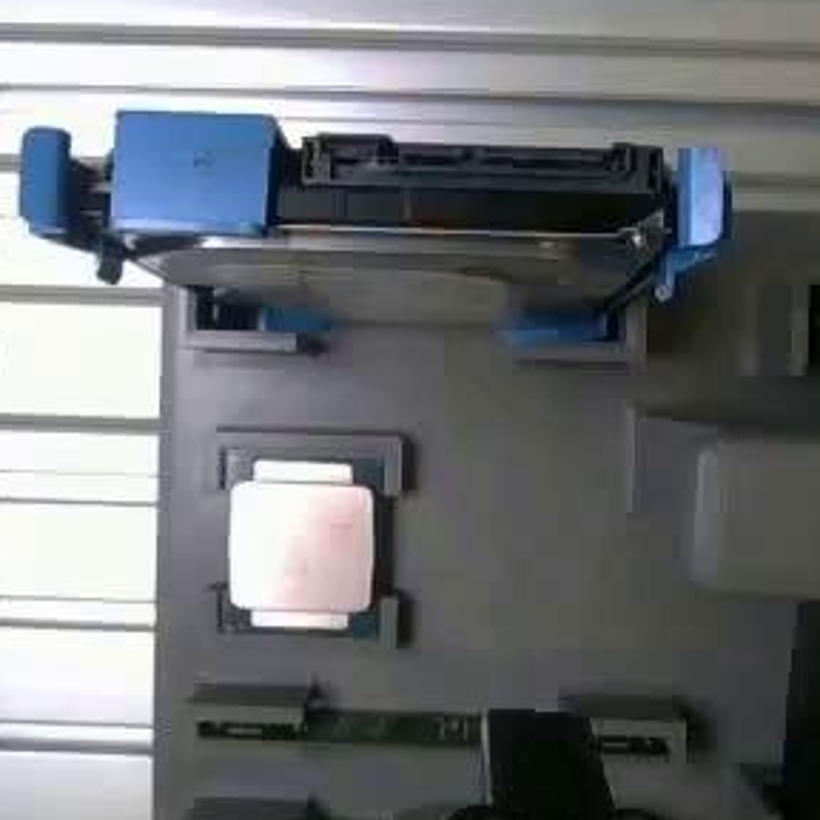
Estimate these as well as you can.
Estimate depth: the square silver processor chip at x=303, y=536.
(A) 165 mm
(B) 325 mm
=> (B) 325 mm
Tell me if the square silver processor chip at x=303, y=536 would slide into a 90 mm opening without touching the sides.
(A) No
(B) Yes
=> (B) Yes
